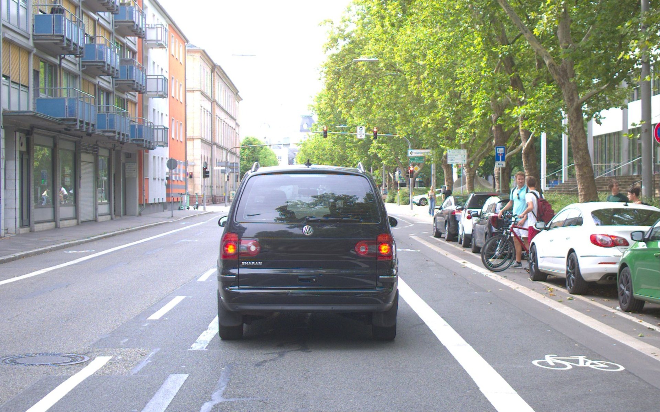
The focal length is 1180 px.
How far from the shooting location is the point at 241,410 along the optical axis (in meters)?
8.06

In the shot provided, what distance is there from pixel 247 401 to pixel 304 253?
2408 mm

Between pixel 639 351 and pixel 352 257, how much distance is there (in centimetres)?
312

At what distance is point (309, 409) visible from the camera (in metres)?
8.16

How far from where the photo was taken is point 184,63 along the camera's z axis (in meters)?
78.9

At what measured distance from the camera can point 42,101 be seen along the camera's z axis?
129 ft

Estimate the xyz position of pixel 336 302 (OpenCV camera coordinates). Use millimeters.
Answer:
(80, 887, 10466)

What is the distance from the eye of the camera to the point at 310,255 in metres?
10.5

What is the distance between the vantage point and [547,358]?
10772mm

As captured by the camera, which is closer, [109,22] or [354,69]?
[109,22]

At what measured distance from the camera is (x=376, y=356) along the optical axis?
10.7 meters

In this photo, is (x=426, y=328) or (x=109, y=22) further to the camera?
(x=109, y=22)

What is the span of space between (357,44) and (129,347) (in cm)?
6050

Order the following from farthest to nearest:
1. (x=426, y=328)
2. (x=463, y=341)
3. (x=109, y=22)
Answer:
(x=109, y=22) > (x=426, y=328) > (x=463, y=341)

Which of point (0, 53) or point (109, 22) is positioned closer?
point (0, 53)

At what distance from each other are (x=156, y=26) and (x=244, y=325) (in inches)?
1965

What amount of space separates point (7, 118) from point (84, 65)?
12630 millimetres

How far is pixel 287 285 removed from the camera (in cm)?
1054

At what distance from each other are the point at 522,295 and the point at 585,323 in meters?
3.58

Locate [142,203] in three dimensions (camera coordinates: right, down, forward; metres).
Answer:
(-9.98, 0.07, 63.29)

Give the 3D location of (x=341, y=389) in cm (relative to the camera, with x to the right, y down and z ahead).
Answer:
(11, 142, 894)

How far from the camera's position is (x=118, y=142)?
5407cm

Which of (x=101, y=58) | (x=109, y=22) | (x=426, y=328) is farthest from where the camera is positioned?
(x=109, y=22)
